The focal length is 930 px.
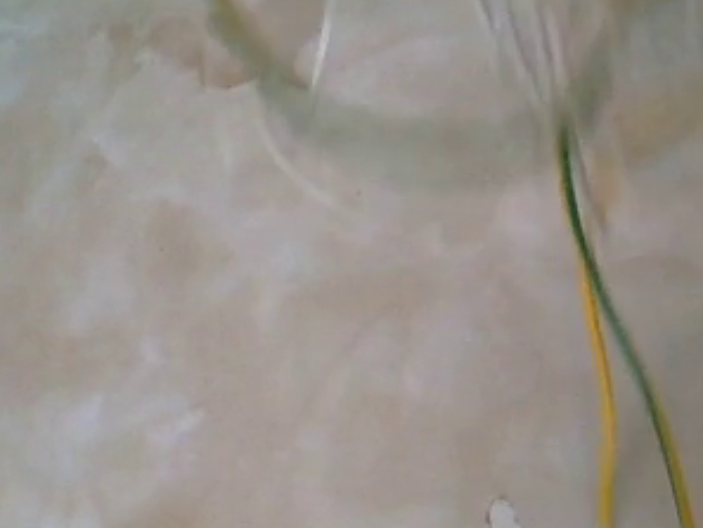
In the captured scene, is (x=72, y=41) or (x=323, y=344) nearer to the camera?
(x=323, y=344)

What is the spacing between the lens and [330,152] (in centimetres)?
19.9

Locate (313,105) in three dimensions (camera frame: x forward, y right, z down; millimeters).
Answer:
(206, -8, -34)

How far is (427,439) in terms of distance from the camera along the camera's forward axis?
6.41 inches

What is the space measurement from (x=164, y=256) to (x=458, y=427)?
0.089 metres

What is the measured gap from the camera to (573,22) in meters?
0.173

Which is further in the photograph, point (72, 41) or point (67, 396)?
point (72, 41)

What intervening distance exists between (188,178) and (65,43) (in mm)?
75

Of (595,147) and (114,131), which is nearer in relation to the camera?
(595,147)

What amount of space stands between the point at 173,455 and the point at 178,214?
56 millimetres

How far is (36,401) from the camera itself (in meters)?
0.229

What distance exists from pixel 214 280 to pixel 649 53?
10.2 cm

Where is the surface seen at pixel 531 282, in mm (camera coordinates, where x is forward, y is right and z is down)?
(160, 31, 3)

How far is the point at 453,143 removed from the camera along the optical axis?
7.11 inches

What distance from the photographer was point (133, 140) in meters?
0.239

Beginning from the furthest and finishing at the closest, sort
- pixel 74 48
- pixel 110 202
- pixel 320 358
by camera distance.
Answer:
pixel 74 48 > pixel 110 202 > pixel 320 358

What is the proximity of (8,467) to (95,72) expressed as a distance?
0.103m

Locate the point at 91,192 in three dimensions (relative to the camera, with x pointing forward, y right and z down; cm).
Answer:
(24.2, -6.3, -1.7)

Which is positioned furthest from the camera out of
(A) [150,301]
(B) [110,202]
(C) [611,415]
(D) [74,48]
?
(D) [74,48]

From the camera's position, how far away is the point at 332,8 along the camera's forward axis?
0.698 ft

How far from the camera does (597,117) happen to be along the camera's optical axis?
0.535 feet

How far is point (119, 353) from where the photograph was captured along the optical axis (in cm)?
21.7
